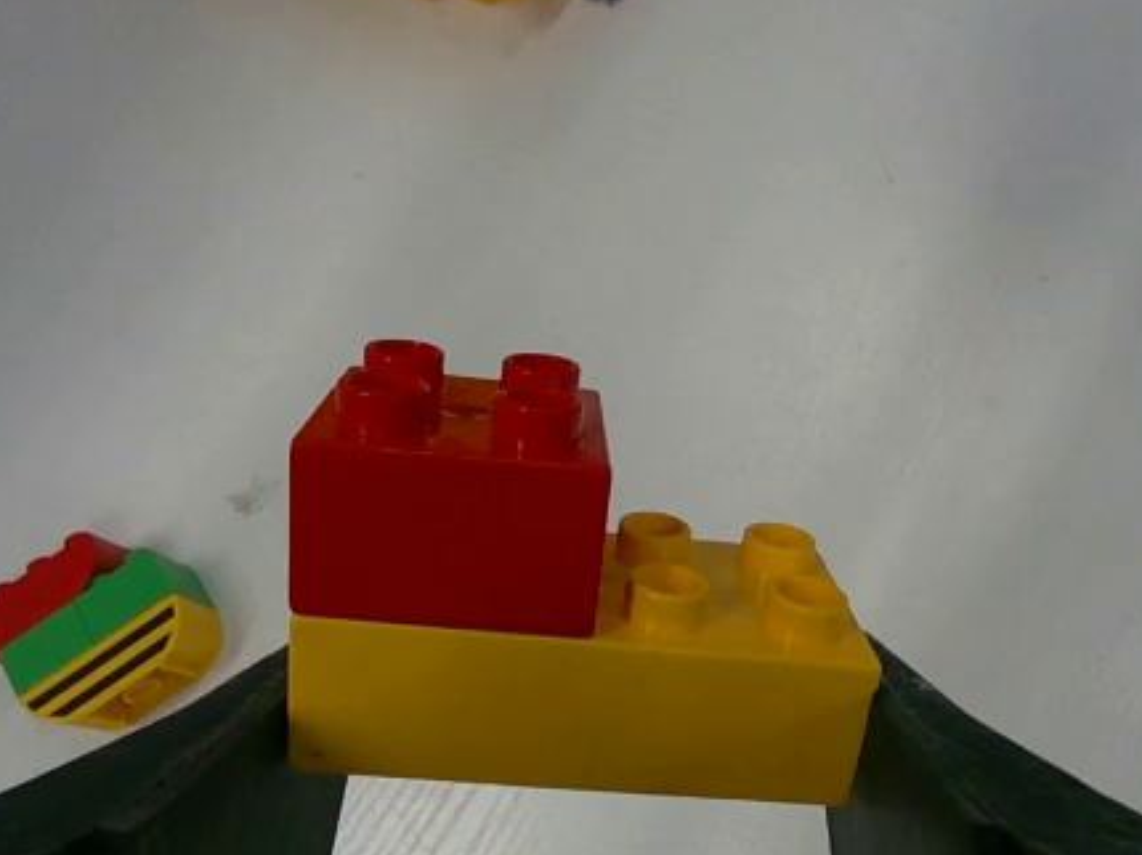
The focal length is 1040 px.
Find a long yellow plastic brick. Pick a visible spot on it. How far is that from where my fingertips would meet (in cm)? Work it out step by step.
Where the fingertips would meet: at (574, 657), depth ≈ 14.9 cm
Long yellow plastic brick: at (721, 681), depth ≈ 11.1 cm
Ahead = object depth - fingertip depth = 11.1 - 14.9 = -3.8 cm
Right of the fingertips ≈ 1.7 cm
Down from the fingertips ≈ -0.2 cm
Total distance = √(ahead² + right² + down²) = √((-3.8)² + 1.7² + (-0.2)²) = 4.2 cm
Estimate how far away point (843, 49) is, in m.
0.412
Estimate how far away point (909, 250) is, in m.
0.386
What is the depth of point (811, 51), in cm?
41.4
